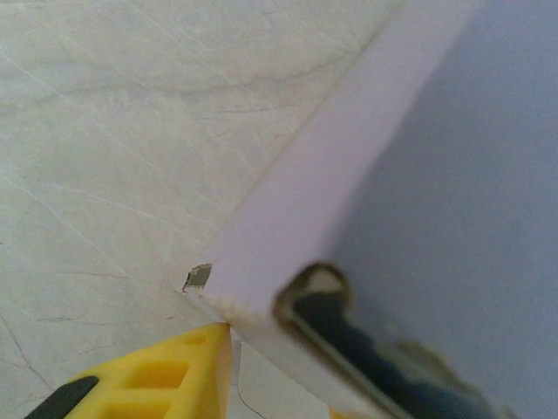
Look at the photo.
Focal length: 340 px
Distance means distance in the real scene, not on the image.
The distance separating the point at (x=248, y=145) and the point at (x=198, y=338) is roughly 10.2 cm.
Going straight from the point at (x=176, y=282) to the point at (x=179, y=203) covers 3.3 cm.
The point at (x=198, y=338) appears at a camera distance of 8.1 cm.
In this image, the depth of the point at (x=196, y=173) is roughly 15.2 cm.
